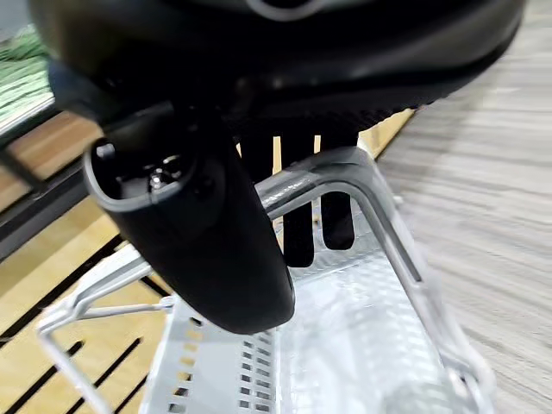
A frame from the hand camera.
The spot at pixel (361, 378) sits 0.313 m from the camera.
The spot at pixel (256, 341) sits 0.327 m from the camera.
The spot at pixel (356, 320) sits 0.360 m from the camera.
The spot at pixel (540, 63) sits 1.272 m from the camera.
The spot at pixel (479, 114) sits 1.120 m from the camera.
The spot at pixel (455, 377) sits 0.101 m from the camera.
